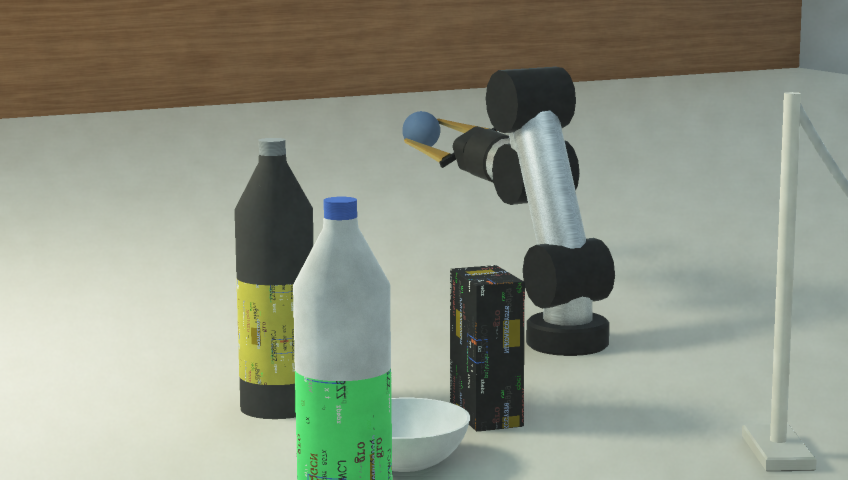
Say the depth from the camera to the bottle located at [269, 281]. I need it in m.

1.82 metres.

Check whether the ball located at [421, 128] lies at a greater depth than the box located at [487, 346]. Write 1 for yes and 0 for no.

1

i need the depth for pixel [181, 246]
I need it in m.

2.76 metres.

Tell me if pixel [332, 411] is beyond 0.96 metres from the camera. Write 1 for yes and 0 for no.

1

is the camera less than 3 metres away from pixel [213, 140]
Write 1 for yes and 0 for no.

0

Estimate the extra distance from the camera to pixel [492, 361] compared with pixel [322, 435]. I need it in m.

0.32 metres.

